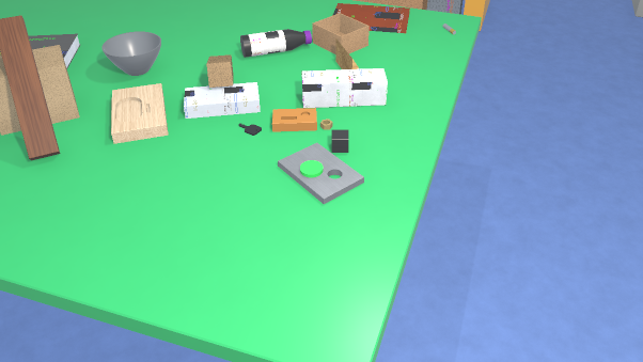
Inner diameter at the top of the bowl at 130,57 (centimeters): 11.2
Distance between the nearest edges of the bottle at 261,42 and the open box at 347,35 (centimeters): 1.1
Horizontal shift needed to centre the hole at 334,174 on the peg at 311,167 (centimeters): 3.9
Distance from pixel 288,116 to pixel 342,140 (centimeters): 13.0
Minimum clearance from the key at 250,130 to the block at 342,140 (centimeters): 13.2
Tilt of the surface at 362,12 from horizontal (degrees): 0
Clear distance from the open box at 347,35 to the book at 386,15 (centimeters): 2.0
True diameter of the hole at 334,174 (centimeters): 2.4
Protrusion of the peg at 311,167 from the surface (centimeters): 0.6
